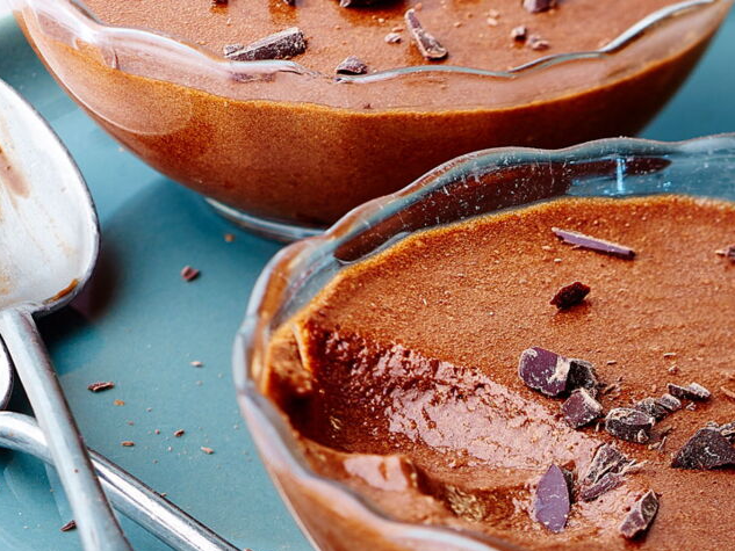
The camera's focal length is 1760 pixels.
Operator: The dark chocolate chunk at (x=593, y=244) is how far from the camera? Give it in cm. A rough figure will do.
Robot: 31 centimeters
